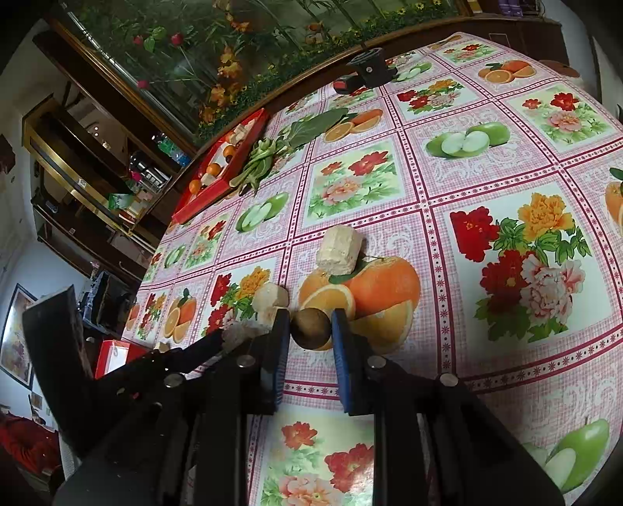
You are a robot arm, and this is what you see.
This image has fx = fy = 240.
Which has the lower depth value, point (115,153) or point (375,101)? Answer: Point (375,101).
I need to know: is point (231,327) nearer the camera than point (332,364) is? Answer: No.
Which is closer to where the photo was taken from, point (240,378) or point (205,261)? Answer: Point (240,378).
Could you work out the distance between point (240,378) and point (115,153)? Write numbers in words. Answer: Two hundred forty-three centimetres.
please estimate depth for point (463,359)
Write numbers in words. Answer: Nine centimetres.
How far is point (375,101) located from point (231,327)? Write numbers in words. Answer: Thirty-four centimetres.
